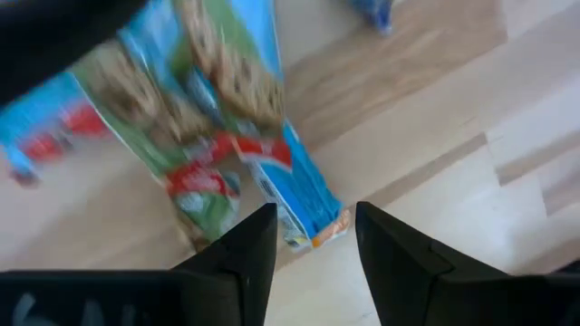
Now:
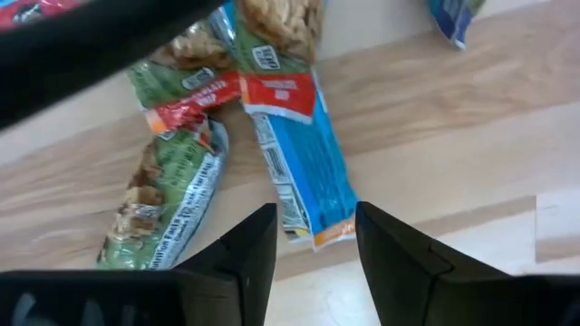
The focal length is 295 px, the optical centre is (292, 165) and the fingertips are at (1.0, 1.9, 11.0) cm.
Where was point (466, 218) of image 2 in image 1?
[433, 166]
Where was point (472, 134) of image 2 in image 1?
[418, 98]
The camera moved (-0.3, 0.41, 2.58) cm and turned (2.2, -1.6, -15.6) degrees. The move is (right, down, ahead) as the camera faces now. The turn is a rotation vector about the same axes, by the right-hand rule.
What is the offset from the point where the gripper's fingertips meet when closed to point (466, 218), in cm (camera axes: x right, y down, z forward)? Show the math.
Same point in image 1: (433, 166)
Lens distortion: small
With the camera's turn undone = (433, 166) rotated by (-2.2, 1.6, 15.6) degrees = (437, 217)
Shift in x = 437 - 466 = -29 px
Pixels from centre = 437 - 292 = 145 px
Depth = (focal length * move right - pixels from centre * move ahead) / shift = (295 * (-0.3) - 145 * 2.58) / (-29) = (-88.5 - 374.1) / (-29) = -462.6 / (-29) = 16.0 cm
Right of the camera = (x - centre x) * depth / focal length = (466 - 292) * 16.0 / 295 = 9.4 cm
Down from the camera = (y - centre y) * depth / focal length = (218 - 165) * 16.0 / 295 = 2.9 cm
From the fingertips = (right, down, depth) - fingertips = (9.4, 2.9, 16.0) - (1.0, 1.9, 11.0) = (8.4, 1.0, 5.0) cm
Is that point where the fingertips would close? no
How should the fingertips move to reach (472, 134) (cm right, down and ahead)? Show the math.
Same point in image 1: (418, 98)
Lens distortion: small
With the camera's turn undone = (418, 98) rotated by (-2.2, 1.6, 15.6) degrees = (439, 146)
Shift in x = 439 - 472 = -33 px
Pixels from centre = 439 - 292 = 147 px
Depth = (focal length * move right - pixels from centre * move ahead) / shift = (295 * (-0.3) - 147 * 2.58) / (-33) = (-88.5 - 379.26) / (-33) = -467.76 / (-33) = 14.2 cm
Right of the camera = (x - centre x) * depth / focal length = (472 - 292) * 14.2 / 295 = 8.7 cm
Down from the camera = (y - centre y) * depth / focal length = (134 - 165) * 14.2 / 295 = -1.5 cm
From the fingertips = (right, down, depth) - fingertips = (8.7, -1.5, 14.2) - (1.0, 1.9, 11.0) = (7.7, -3.4, 3.2) cm
Is that point where the fingertips would close? no
